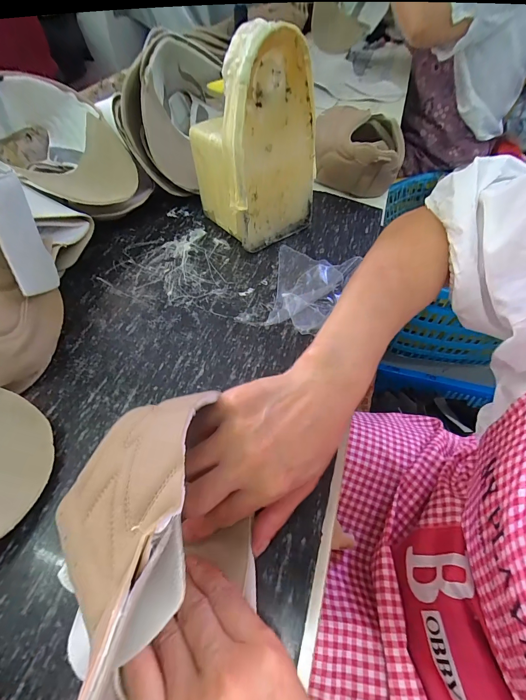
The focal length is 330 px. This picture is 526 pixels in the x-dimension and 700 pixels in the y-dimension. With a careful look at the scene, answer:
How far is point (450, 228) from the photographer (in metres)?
0.270

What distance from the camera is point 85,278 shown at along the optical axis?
1.303 ft

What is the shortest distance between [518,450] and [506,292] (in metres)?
0.111

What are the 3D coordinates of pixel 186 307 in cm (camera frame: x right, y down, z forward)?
(-8.5, -4.7, 37.2)

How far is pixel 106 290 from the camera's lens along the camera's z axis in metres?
0.387

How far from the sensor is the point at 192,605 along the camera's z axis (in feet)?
0.601

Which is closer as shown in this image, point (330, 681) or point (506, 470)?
point (506, 470)

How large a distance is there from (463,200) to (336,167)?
0.295 meters

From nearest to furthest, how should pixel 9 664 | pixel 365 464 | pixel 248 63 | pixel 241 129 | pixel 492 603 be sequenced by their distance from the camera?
pixel 9 664 → pixel 492 603 → pixel 248 63 → pixel 241 129 → pixel 365 464

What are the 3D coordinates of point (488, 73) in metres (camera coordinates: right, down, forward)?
(0.478, -0.585, 0.707)

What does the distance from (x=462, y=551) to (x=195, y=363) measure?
0.290 meters

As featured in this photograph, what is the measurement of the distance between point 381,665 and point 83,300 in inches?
17.72

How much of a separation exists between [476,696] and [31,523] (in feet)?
1.120

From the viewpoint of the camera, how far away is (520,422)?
0.240 metres

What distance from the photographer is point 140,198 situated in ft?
1.554

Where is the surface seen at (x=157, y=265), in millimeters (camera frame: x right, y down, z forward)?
(-131, -105, 414)

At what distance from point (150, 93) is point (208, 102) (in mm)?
123

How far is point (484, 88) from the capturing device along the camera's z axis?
2.392ft

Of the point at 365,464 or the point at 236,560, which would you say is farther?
the point at 365,464

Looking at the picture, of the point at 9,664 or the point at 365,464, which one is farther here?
the point at 365,464

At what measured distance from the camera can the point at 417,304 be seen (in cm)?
28.4

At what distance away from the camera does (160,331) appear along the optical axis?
0.352 m

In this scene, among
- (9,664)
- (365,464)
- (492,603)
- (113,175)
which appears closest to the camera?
(9,664)
